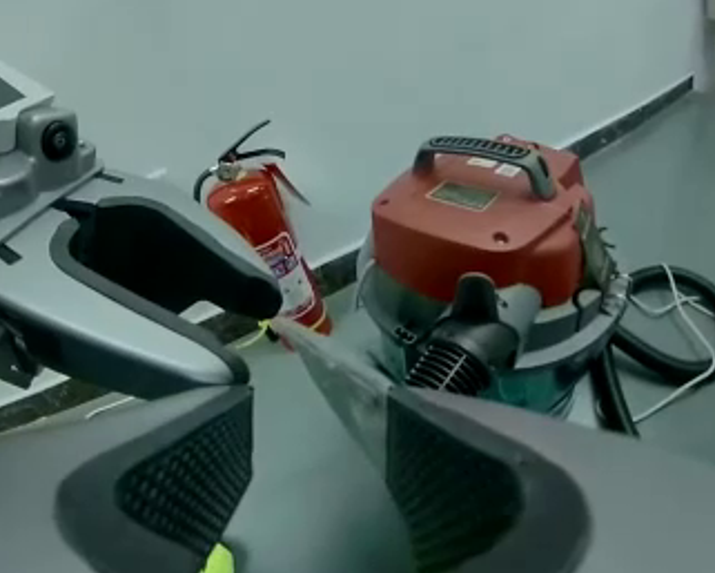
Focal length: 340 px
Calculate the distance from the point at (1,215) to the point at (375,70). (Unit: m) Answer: 0.679 m.
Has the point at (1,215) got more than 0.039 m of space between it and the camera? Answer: Yes.
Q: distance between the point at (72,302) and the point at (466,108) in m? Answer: 0.864 m.
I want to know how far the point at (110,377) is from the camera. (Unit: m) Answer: 0.087 m.
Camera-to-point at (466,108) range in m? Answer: 0.734 m.
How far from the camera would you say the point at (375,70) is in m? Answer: 0.590 m.
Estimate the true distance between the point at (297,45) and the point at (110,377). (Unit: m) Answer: 0.625 m.
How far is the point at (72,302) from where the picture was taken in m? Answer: 0.080 m.
